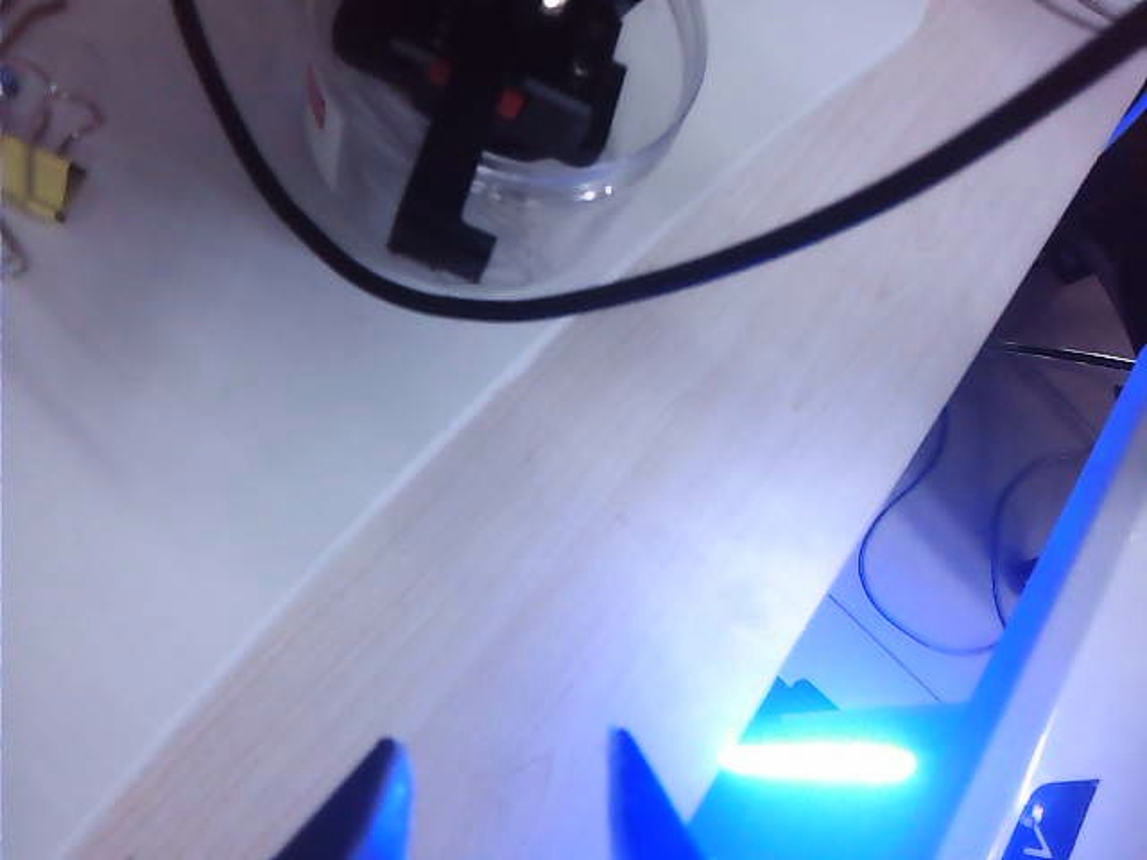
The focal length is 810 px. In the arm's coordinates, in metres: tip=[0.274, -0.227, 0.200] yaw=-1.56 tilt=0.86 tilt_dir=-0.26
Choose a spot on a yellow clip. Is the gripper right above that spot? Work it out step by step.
Yellow clip: at (42, 180)
Going straight down, the gripper lands at: (382, 716)
Gap right in the picture ≈ -0.103 m
Gap up in the picture ≈ 0.128 m
Picture right, in the arm's axes = (cos(yaw), sin(yaw)) = (cos(-1.56), sin(-1.56)) = (0.011, -1.000)
Picture up, in the arm's axes = (-sin(yaw), cos(yaw)) = (1.000, 0.011)
Move = gap right · picture right + gap up · picture up = -0.103 · (0.011, -1.000) + 0.128 · (1.000, 0.011) = (0.127, 0.104) m
Goal = tip + move = (0.274, -0.227) + (0.127, 0.104) = (0.401, -0.123) m
Distance to move = √(0.127² + 0.104²) = 0.164 m
Lined up (within 0.02 m)? 0.164 ≥ 0.02, so no
